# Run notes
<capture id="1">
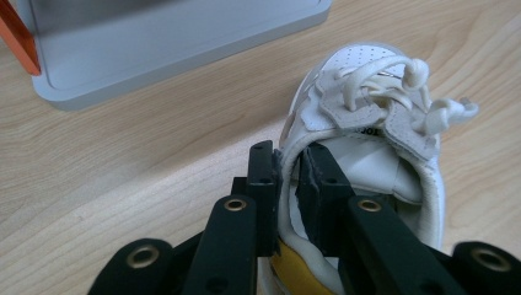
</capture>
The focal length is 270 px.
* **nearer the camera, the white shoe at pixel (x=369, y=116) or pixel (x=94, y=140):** the white shoe at pixel (x=369, y=116)
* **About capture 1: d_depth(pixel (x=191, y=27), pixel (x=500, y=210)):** 4.6 cm
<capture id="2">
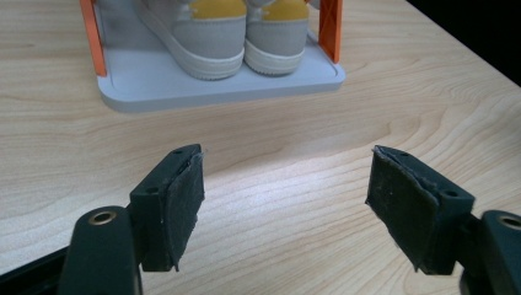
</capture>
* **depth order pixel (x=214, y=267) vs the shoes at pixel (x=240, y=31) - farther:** the shoes at pixel (x=240, y=31)
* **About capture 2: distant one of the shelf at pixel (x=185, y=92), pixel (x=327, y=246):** the shelf at pixel (x=185, y=92)
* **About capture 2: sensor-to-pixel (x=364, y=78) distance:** 32.4 cm
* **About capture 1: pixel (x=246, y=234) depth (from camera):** 6.1 cm
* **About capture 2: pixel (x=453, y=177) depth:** 25.5 cm
